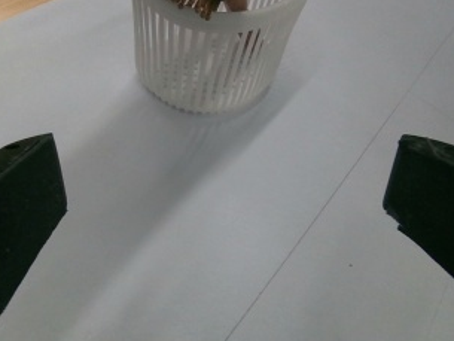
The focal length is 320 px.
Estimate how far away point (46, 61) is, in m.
0.262
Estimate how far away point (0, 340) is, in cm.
16.2
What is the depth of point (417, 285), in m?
0.211
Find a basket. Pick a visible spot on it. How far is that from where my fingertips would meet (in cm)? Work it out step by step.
Where the fingertips would meet: pixel (218, 161), depth: about 10.8 cm
Basket: pixel (209, 49), depth: about 19.6 cm
Ahead = object depth - fingertip depth = 19.6 - 10.8 = 8.8 cm
Right of the fingertips: about -0.2 cm
Down from the fingertips: about -7.2 cm
Total distance = sqrt(ahead^2 + right^2 + down^2) = sqrt(8.8^2 + (-0.2)^2 + (-7.2)^2) = 11.4 cm
